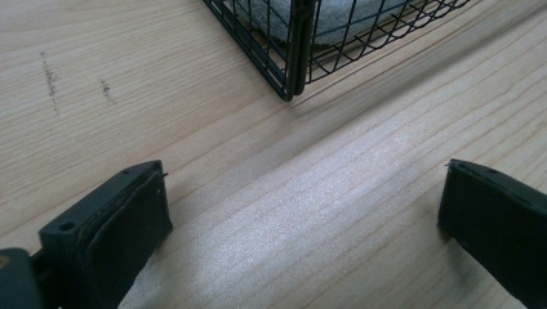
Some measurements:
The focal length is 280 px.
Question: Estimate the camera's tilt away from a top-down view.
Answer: About 26 deg.

